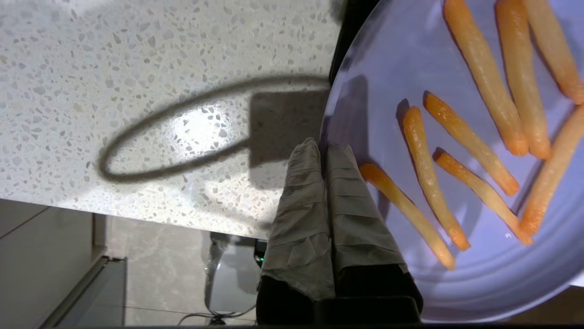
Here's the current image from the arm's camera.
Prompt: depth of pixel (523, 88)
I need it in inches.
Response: 6.2 inches

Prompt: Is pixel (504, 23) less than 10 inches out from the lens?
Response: yes

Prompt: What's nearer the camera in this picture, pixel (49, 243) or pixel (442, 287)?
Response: pixel (442, 287)

